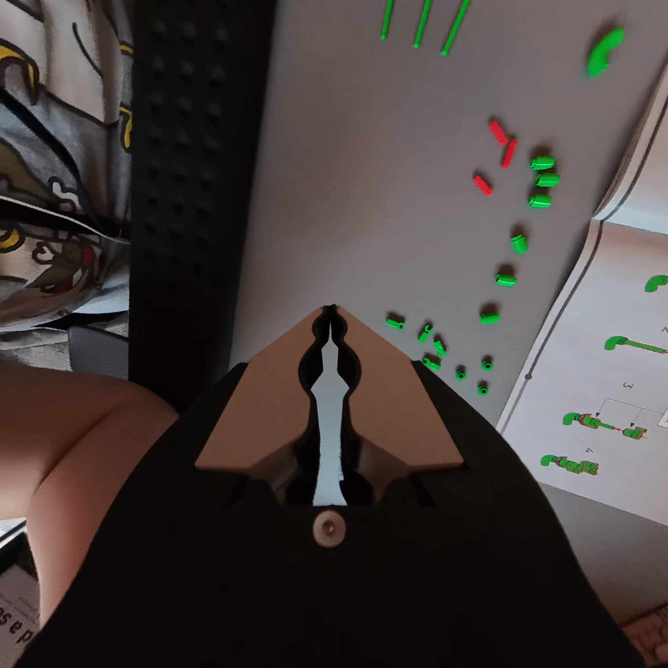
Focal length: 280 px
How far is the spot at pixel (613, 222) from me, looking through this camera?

about 0.18 m

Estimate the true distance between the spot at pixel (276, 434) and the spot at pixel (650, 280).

about 0.25 m

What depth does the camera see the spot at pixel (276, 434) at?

about 0.07 m

